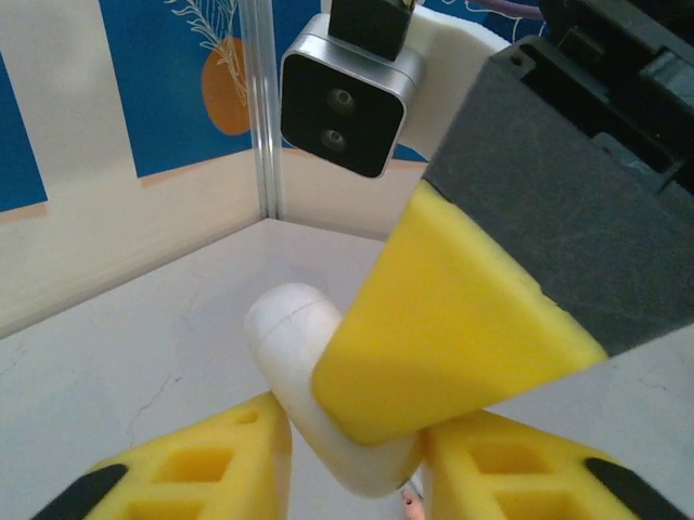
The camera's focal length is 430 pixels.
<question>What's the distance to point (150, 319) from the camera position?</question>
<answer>508mm</answer>
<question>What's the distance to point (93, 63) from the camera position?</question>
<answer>534mm</answer>
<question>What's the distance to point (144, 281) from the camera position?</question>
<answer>595mm</answer>
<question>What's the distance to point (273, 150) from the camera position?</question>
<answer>822mm</answer>
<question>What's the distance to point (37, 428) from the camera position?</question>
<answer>355mm</answer>
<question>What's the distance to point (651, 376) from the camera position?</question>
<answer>406mm</answer>
